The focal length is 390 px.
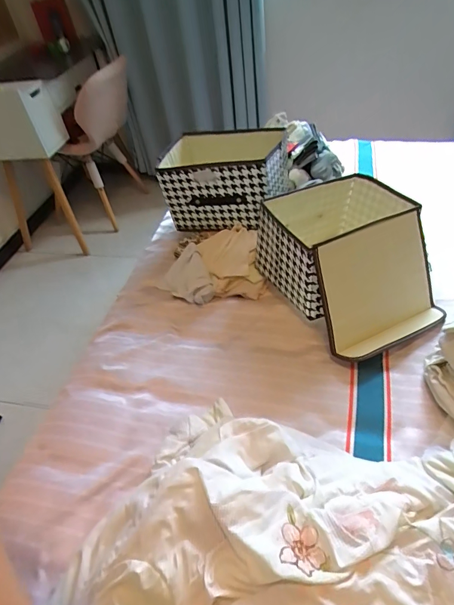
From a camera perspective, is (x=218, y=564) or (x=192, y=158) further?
(x=192, y=158)

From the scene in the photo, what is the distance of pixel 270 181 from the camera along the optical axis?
0.832 metres

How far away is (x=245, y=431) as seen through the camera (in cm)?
57.3

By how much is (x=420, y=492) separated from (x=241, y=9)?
1656mm

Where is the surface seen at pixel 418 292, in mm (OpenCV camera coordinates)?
(378, -21, 771)

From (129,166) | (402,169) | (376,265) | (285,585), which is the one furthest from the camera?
(129,166)

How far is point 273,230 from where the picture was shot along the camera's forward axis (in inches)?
29.08

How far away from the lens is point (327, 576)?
40.5cm

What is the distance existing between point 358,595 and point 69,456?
1.518 ft

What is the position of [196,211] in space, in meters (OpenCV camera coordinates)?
(-0.071, -0.209, 0.895)

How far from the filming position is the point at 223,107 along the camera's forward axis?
2094mm

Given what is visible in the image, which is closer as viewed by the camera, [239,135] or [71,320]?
[239,135]

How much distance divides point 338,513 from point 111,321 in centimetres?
57.5

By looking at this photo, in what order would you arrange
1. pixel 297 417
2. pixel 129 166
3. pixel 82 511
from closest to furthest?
1. pixel 82 511
2. pixel 297 417
3. pixel 129 166

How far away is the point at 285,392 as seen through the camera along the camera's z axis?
26.65 inches

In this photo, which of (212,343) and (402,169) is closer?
(212,343)

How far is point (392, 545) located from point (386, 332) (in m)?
0.385

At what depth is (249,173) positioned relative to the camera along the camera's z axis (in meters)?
0.801

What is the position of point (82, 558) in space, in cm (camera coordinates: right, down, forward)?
(-18.7, 33.0, 50.3)

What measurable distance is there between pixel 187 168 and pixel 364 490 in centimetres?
67.7

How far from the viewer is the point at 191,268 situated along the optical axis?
864mm

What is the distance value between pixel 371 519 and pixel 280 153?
0.716m

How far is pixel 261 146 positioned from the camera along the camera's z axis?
3.326 ft
